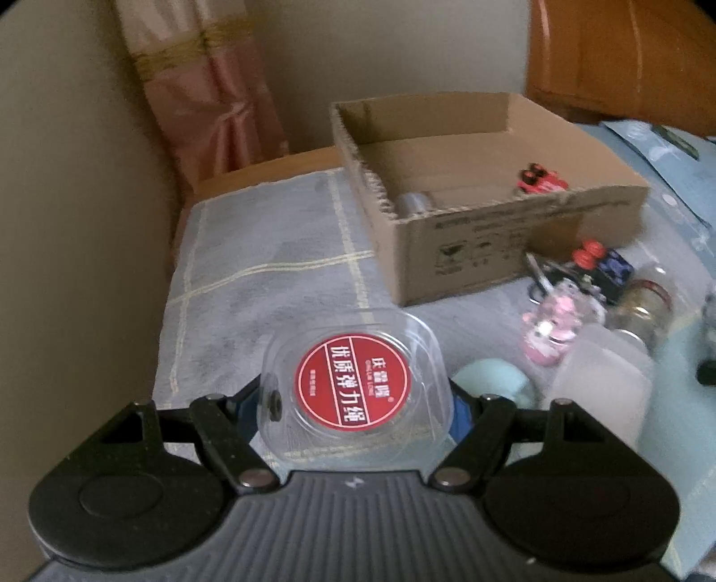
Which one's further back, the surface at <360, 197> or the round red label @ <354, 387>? The surface at <360, 197>
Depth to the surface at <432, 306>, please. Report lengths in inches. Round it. 9 in
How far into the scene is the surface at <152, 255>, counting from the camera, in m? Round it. 0.53 m
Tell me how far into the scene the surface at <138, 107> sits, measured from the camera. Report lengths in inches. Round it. 17 in
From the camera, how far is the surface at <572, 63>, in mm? 536 mm
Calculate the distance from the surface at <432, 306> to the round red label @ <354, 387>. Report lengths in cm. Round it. 13 cm
